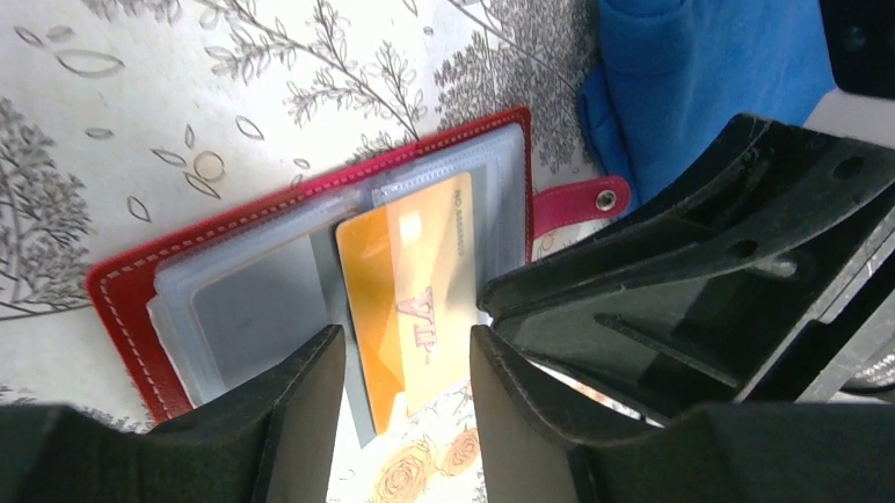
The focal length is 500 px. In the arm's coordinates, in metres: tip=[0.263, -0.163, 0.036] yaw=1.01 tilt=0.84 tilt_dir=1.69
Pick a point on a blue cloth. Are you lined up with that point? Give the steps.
Blue cloth: pixel (714, 55)
Spot straight below the gripper: (375, 309)
Error right in the picture ≈ 0.176 m
Error up in the picture ≈ 0.079 m
Picture right, in the arm's axes = (cos(yaw), sin(yaw)) = (cos(1.01), sin(1.01)) = (0.532, 0.847)
Picture up, in the arm's axes = (-sin(yaw), cos(yaw)) = (-0.847, 0.532)
Move = error right × picture right + error up × picture up = 0.176 × (0.532, 0.847) + 0.079 × (-0.847, 0.532) = (0.027, 0.191) m
Target = tip + move = (0.263, -0.163) + (0.027, 0.191) = (0.290, 0.028) m
Length of the move = √(0.027² + 0.191²) = 0.193 m
Lined up (within 0.02 m)? 0.193 ≥ 0.02, so no
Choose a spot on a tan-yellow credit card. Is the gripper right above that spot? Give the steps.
Tan-yellow credit card: pixel (407, 242)
Spot straight below the gripper: (375, 309)
Error right in the picture ≈ 0.012 m
Error up in the picture ≈ 0.020 m
Picture right, in the arm's axes = (cos(yaw), sin(yaw)) = (cos(1.01), sin(1.01)) = (0.532, 0.847)
Picture up, in the arm's axes = (-sin(yaw), cos(yaw)) = (-0.847, 0.532)
Move = error right × picture right + error up × picture up = 0.012 × (0.532, 0.847) + 0.020 × (-0.847, 0.532) = (-0.011, 0.021) m
Target = tip + move = (0.263, -0.163) + (-0.011, 0.021) = (0.252, -0.142) m
Length of the move = √((-0.011)² + 0.021²) = 0.024 m
Lined up (within 0.02 m)? 0.024 ≥ 0.02, so no
